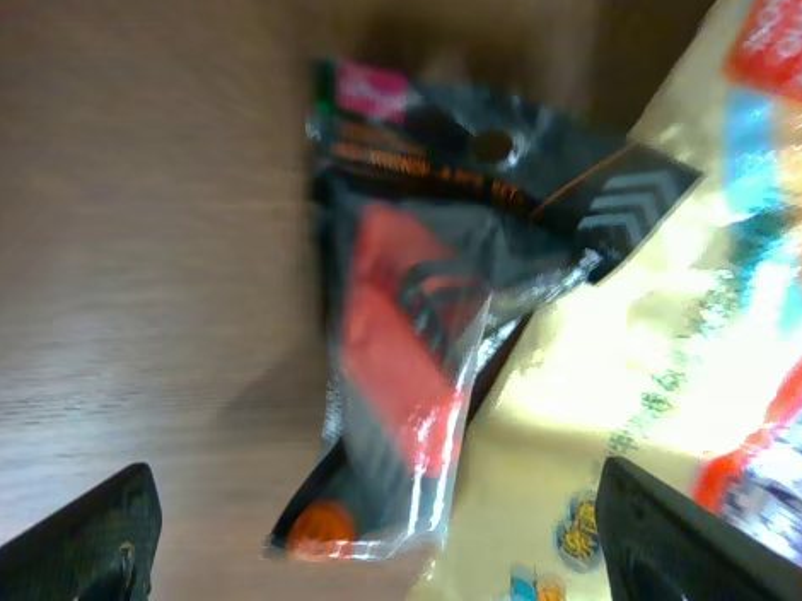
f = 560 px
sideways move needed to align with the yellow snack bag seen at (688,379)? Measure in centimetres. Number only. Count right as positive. +7.3
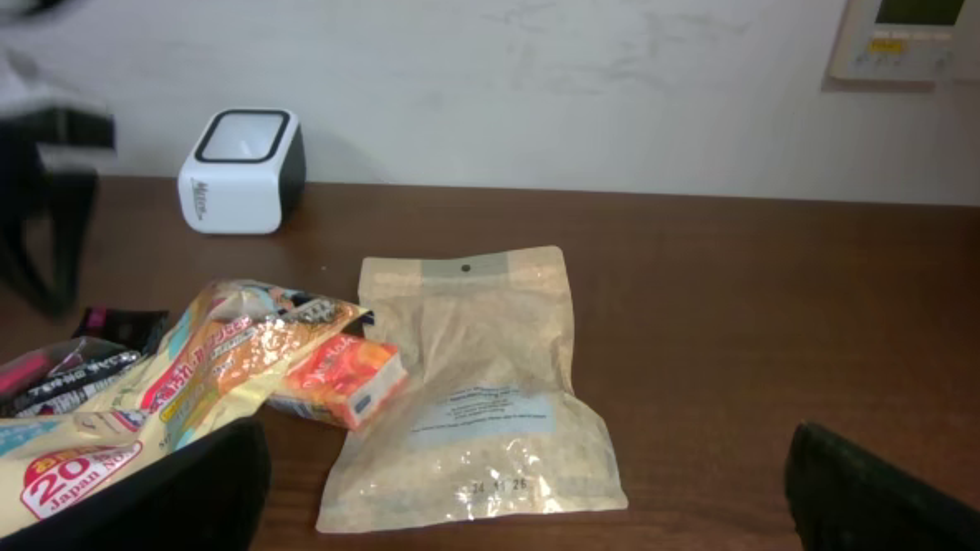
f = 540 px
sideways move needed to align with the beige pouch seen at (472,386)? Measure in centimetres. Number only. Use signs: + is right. -2.9
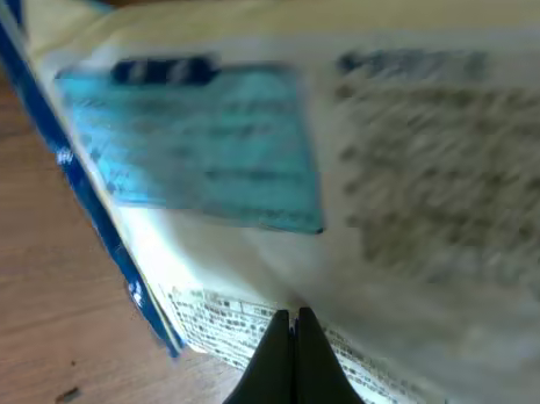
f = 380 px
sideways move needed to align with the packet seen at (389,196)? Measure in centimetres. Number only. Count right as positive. +2.0
